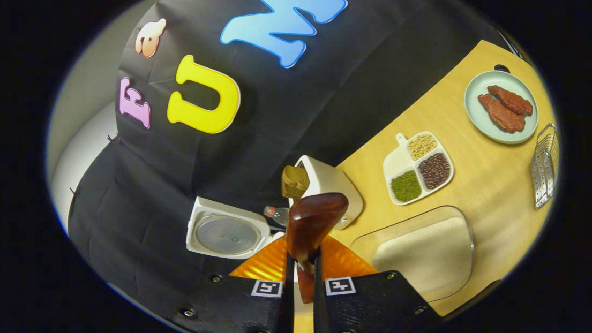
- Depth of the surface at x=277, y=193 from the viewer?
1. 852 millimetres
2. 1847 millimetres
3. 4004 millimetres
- 1.
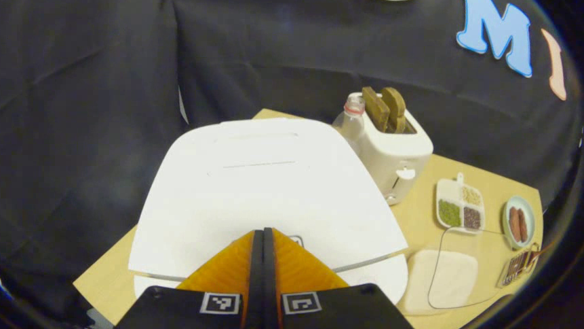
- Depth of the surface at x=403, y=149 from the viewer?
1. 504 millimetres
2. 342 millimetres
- 2.
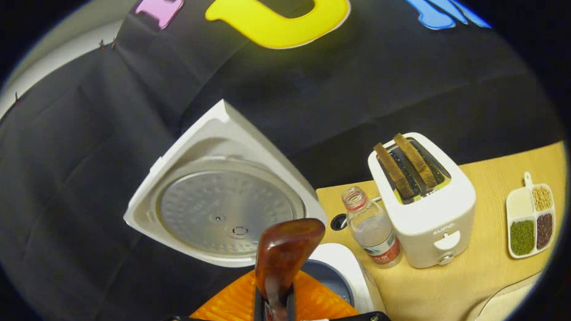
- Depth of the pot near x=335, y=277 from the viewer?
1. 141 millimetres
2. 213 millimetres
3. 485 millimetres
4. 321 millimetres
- 2.
